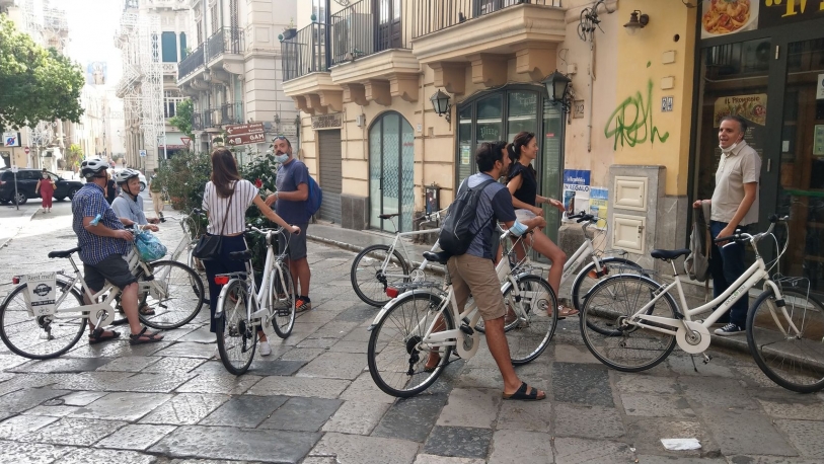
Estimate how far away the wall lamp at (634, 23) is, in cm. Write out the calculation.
Edge pixels: (642, 12), (629, 34)
Real size ≈ 29.5 cm
Apparent size = √((642 − 629)² + (34 − 12)²) = 26 px
Focal length ≈ 670 px
Distance = focal length × real size / apparent size = 670 × 29.5 / 26 = 760.2 cm
